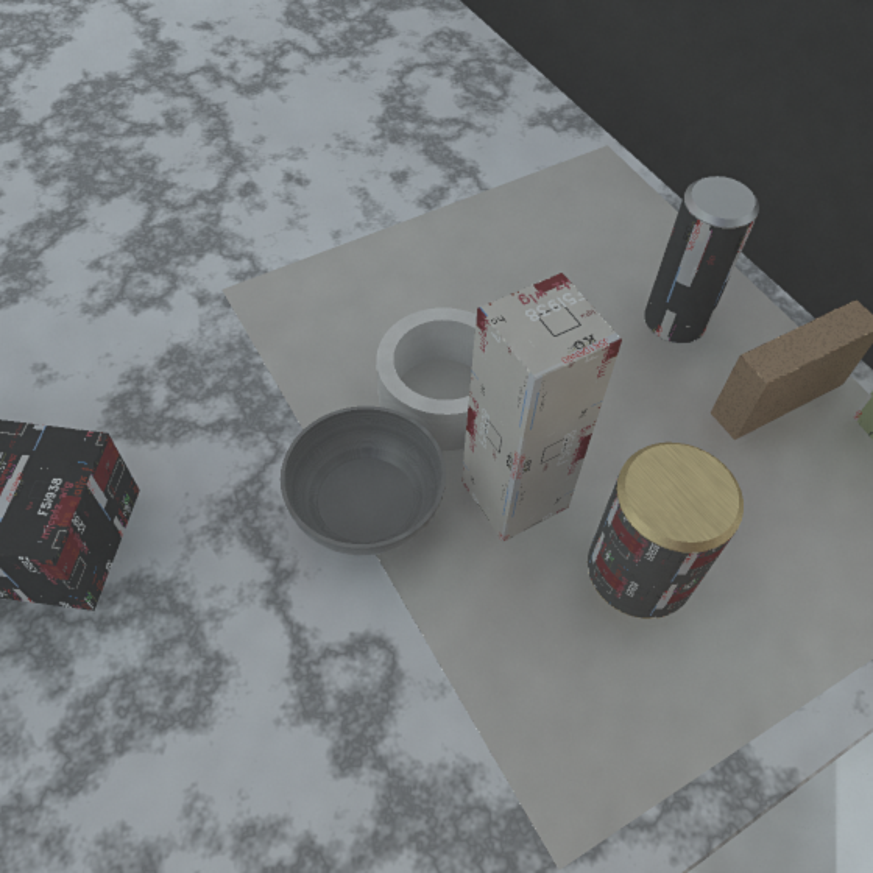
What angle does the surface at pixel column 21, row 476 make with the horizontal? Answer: 0 deg
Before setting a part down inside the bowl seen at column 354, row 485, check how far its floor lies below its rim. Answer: 3.6 cm
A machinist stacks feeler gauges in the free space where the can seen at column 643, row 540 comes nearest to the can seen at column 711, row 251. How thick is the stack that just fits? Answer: 17.2 cm
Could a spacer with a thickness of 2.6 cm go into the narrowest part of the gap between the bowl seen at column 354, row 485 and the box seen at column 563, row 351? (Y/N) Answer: N
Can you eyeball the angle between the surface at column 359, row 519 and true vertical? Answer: 90 deg
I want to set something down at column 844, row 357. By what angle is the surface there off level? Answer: 90 deg
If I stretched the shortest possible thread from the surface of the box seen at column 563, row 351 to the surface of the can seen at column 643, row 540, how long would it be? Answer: 2.9 cm
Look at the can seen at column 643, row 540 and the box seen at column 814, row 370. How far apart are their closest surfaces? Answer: 10.3 cm
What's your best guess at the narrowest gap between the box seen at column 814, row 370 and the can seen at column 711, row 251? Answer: 6.2 cm
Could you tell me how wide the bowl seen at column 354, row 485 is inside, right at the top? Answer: 10.7 cm
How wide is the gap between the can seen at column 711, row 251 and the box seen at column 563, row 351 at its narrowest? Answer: 16.1 cm
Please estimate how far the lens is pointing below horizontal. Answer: 56 deg
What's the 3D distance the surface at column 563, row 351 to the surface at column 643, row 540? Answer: 12.2 cm
